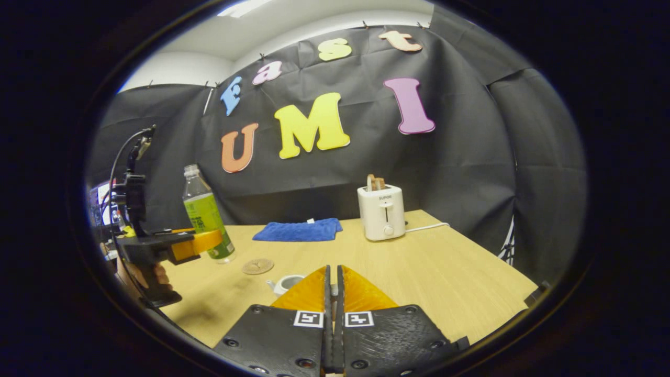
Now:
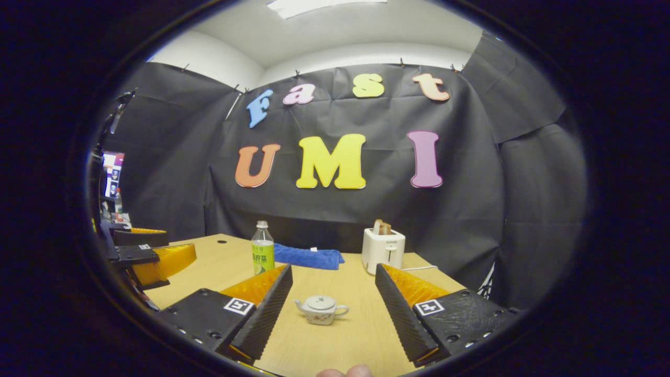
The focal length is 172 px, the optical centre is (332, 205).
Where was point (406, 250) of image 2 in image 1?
[408, 206]
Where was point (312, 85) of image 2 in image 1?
[278, 61]
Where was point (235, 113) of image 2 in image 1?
[211, 107]
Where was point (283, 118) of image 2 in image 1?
[256, 97]
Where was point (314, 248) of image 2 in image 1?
[311, 220]
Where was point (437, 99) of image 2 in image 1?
[409, 50]
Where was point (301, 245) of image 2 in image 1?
[297, 219]
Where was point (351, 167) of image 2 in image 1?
[331, 125]
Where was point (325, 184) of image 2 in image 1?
[308, 149]
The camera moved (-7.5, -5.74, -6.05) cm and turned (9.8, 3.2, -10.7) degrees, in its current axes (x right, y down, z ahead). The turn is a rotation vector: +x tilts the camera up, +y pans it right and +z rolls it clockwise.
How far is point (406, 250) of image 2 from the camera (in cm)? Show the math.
Match in image 1: (408, 206)
Lens distortion: too large to triangulate
Depth: about 76.7 cm
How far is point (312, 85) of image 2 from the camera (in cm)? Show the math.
Match in image 1: (278, 61)
Lens distortion: too large to triangulate
Depth: about 97.5 cm
